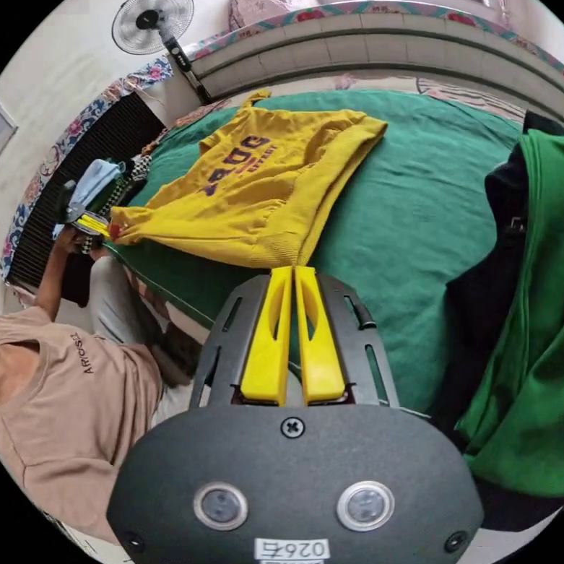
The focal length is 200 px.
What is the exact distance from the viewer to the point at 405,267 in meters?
0.369

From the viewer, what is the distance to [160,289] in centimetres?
60.1

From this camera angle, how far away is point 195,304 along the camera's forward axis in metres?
0.525

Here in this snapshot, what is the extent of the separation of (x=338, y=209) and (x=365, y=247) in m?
0.125

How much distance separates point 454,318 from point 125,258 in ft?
3.717

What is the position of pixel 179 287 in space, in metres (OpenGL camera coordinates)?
(-0.306, -0.019, -0.568)

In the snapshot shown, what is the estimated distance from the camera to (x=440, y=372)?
0.282 meters

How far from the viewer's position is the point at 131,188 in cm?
105.6

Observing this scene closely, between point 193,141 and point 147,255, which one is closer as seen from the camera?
point 147,255

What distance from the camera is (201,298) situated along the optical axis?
1.713 feet

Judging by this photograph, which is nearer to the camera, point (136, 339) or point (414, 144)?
point (414, 144)

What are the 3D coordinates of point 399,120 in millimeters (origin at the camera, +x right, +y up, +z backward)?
(407, 577, -504)

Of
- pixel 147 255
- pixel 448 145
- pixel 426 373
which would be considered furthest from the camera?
pixel 147 255

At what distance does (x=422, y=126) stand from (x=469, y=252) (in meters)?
0.500

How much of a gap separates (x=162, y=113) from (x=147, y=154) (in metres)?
0.681

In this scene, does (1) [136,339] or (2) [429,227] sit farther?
(1) [136,339]

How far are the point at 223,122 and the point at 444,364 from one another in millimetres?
1392

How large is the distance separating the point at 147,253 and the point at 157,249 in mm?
62

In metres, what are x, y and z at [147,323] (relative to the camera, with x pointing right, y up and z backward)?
(-0.631, -0.194, -0.837)

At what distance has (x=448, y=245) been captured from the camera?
0.345m

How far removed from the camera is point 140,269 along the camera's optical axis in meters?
0.679

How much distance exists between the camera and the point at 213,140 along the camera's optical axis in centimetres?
76.4

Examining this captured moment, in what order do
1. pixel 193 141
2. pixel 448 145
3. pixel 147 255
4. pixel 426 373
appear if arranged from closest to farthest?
1. pixel 426 373
2. pixel 448 145
3. pixel 147 255
4. pixel 193 141
